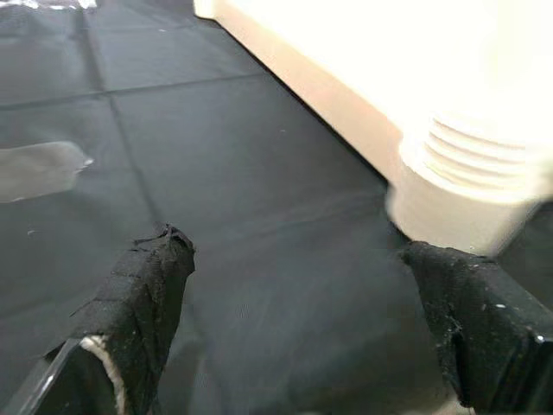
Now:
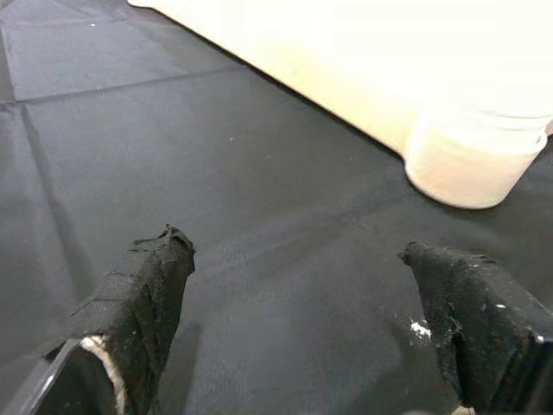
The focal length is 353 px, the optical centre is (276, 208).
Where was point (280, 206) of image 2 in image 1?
[320, 187]
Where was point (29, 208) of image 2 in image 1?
[119, 174]
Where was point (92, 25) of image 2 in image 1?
[162, 30]
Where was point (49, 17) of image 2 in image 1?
[126, 23]
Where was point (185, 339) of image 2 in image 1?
[241, 277]
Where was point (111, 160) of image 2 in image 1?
[180, 142]
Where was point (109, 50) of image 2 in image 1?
[176, 52]
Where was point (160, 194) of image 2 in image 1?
[221, 171]
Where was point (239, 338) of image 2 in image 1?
[284, 280]
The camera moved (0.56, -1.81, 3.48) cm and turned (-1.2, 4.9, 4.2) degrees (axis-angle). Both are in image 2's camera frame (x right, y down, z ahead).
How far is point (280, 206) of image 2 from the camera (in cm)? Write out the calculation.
Same point in image 1: (320, 187)
Lens distortion: small
With the camera's turn undone = (320, 187) rotated by (1.2, -4.9, -4.2) degrees = (288, 178)
Shift in y = 178 − 206 = -28 px
Pixels from centre = 178 − 208 = -30 px
Depth = (focal length × move down − pixels from centre × move ahead) / shift = (353 × (-1.81) − (-30) × 3.48) / (-28) = (-638.93 − (-104.4)) / (-28) = -534.53 / (-28) = 19.1 cm
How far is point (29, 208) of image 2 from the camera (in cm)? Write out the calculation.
Same point in image 1: (119, 174)
Lens distortion: small
With the camera's turn undone = (119, 174) rotated by (1.2, -4.9, -4.2) degrees = (78, 178)
Shift in x = 78 − 29 = 49 px
Pixels from centre = 78 − 276 = -198 px
Depth = (focal length × move right − pixels from centre × move ahead) / shift = (353 × 0.56 − (-198) × 3.48) / 49 = (197.68 − (-689.04)) / 49 = 886.72 / 49 = 18.1 cm
